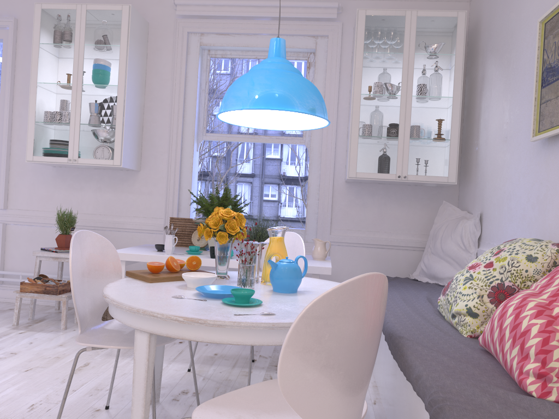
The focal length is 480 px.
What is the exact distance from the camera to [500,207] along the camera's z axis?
3047 mm

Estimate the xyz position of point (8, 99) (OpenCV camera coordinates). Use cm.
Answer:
(-245, -99, 437)

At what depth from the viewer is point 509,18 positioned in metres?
3.09

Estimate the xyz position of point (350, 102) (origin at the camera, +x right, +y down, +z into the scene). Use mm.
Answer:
(579, -879, 3968)

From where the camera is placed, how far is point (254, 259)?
2210mm

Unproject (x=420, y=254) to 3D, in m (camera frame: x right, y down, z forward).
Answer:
(1.18, 0.38, 4.05)

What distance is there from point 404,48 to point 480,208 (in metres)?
1.33

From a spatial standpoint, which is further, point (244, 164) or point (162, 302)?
point (244, 164)

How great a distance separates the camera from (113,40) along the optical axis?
153 inches

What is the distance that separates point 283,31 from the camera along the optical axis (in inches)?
164

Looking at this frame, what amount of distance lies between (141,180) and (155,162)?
0.65ft

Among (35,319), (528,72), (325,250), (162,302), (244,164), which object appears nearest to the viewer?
(162,302)

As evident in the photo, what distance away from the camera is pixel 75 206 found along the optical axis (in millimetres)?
4334

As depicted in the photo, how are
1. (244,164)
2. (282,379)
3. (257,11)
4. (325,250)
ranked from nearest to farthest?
1. (282,379)
2. (325,250)
3. (257,11)
4. (244,164)

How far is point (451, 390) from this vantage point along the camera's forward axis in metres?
1.40

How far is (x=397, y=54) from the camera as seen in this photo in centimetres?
368

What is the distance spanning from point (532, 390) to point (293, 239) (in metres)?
1.66

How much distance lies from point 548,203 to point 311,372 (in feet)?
6.18

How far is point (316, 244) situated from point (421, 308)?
1.07m

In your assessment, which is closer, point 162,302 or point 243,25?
point 162,302

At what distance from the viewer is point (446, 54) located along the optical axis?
3650 millimetres

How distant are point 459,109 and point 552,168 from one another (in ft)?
4.50

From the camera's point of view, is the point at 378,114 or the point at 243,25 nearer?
the point at 378,114
